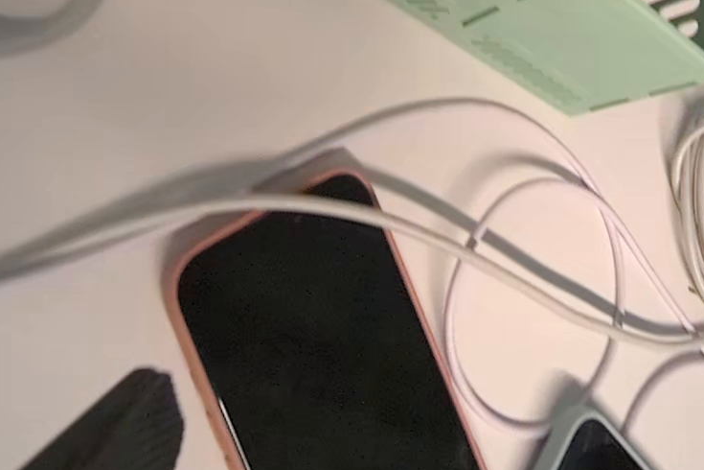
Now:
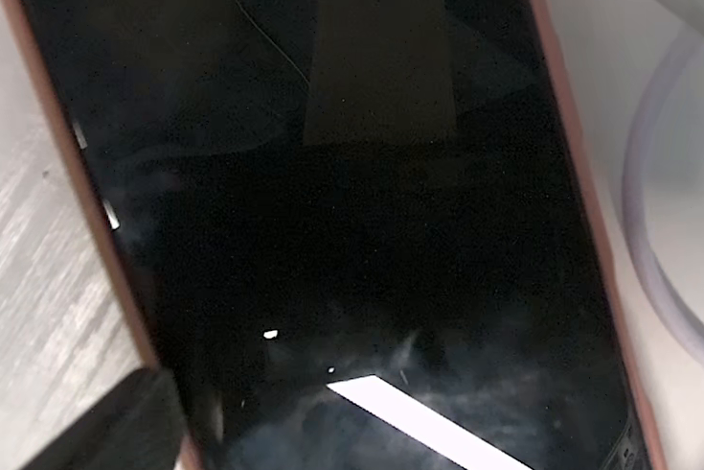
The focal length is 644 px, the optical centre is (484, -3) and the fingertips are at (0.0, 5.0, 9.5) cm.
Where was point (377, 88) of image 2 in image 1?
[343, 329]
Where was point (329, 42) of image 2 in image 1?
[316, 307]
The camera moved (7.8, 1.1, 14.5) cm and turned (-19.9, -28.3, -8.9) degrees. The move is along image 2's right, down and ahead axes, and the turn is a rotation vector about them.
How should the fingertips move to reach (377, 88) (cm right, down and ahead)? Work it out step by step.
In image 1: (343, 329)
Lens distortion: small
Without the rotation = (343, 329) rotated by (19.9, 28.3, 8.9) degrees = (639, 79)
Disparity in x = 639 − 377 = 262 px
Pixels from centre = 639 − 484 = 155 px
Depth = (focal length × move right − pixels from centre × move ahead) ÷ disparity = (644 × 7.8 − 155 × 14.5) ÷ 262 = (5023.2 − 2247.5) ÷ 262 = 2775.7 ÷ 262 = 10.6 cm
Right of the camera = (x − centre x) × depth ÷ focal length = (377 − 484) × 10.6 ÷ 644 = -1.8 cm
Down from the camera = (y − centre y) × depth ÷ focal length = (88 − (-3)) × 10.6 ÷ 644 = 1.5 cm
Offset = (right, down, depth) − fingertips = (-1.8, 1.5, 10.6) − (0.0, 5.0, 9.5) = (-1.8, -3.5, 1.1) cm
Between the fingers? no
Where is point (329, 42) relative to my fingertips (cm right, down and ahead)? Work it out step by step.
In image 1: (316, 307)
Lens distortion: small
Without the rotation = (316, 307) rotated by (19.9, 28.3, 8.9) degrees = (618, 55)
Disparity in x = 618 − 329 = 289 px
Pixels from centre = 618 − 484 = 134 px
Depth = (focal length × move right − pixels from centre × move ahead) ÷ disparity = (644 × 7.8 − 134 × 14.5) ÷ 289 = (5023.2 − 1943) ÷ 289 = 3080.2 ÷ 289 = 10.7 cm
Right of the camera = (x − centre x) × depth ÷ focal length = (329 − 484) × 10.7 ÷ 644 = -2.6 cm
Down from the camera = (y − centre y) × depth ÷ focal length = (42 − (-3)) × 10.7 ÷ 644 = 0.7 cm
Offset = (right, down, depth) − fingertips = (-2.6, 0.7, 10.7) − (0.0, 5.0, 9.5) = (-2.6, -4.3, 1.2) cm
Between the fingers? no
